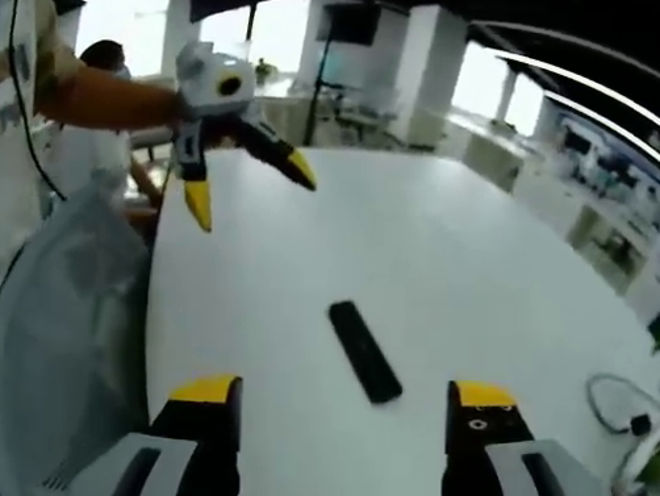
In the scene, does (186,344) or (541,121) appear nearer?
(186,344)

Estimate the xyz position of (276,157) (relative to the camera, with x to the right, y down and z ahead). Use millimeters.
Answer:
(-59, -99, 292)

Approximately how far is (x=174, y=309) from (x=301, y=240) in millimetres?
249

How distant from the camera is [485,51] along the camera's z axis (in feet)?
10.036

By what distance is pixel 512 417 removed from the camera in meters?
0.065

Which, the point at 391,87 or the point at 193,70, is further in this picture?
the point at 391,87

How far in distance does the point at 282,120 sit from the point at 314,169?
1.577m

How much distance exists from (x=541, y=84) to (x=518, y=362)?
5.473m

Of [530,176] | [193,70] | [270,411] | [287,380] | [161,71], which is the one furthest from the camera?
[161,71]

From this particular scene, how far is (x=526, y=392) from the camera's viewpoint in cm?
29.5

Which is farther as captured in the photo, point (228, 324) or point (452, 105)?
point (452, 105)

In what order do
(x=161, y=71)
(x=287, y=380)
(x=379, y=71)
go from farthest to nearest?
(x=379, y=71)
(x=161, y=71)
(x=287, y=380)

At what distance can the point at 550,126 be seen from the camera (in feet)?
11.369

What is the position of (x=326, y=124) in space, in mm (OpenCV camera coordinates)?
(-35, -1078, 2267)

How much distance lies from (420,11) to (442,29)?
42.6 cm

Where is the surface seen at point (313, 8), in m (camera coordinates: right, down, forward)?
(-0.238, -2.917, 2.468)

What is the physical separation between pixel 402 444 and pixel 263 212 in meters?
0.461

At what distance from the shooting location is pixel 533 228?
0.754 meters

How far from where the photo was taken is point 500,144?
8.180 feet

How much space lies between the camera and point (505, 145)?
2.519 m

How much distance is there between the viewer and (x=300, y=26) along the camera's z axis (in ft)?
8.617

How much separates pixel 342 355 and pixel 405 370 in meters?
0.082

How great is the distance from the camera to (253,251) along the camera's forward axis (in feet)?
1.458
